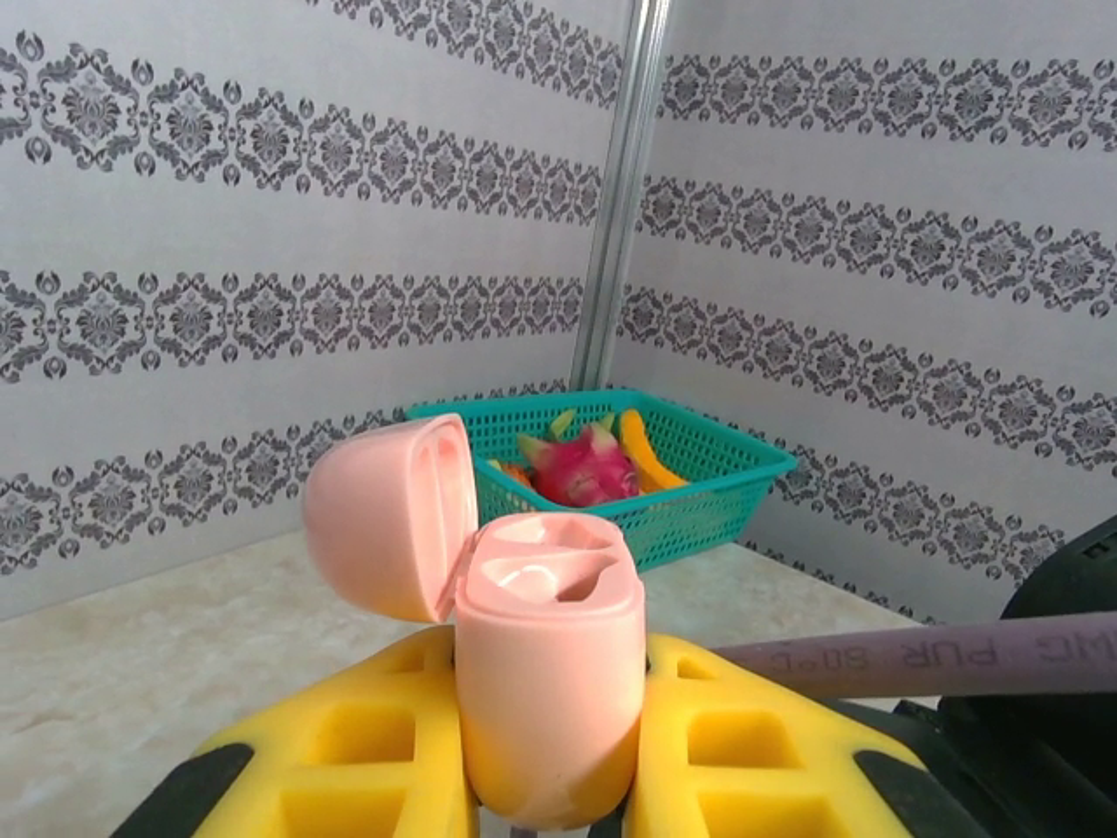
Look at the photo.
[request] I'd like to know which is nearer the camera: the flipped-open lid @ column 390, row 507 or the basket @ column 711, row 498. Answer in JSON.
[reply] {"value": "flipped-open lid"}
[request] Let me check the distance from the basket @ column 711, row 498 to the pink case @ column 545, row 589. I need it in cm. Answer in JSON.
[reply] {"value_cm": 59.9}
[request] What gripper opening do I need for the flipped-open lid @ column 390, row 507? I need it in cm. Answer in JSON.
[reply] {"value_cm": 2.2}
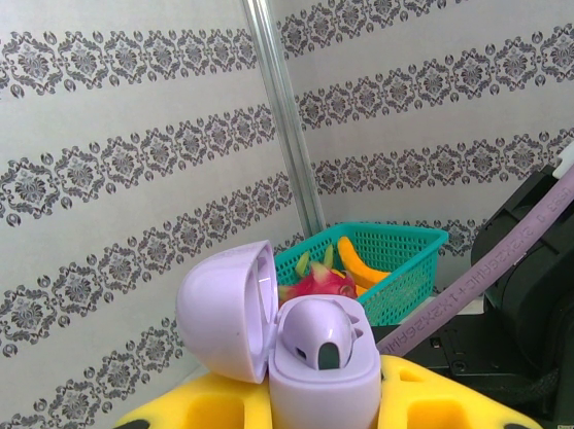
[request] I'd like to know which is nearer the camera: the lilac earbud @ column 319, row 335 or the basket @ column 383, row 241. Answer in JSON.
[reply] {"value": "lilac earbud"}
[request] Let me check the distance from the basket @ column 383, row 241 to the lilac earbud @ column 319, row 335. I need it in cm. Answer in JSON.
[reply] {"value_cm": 69.4}
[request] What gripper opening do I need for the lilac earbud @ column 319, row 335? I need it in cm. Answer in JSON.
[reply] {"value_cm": 1.3}
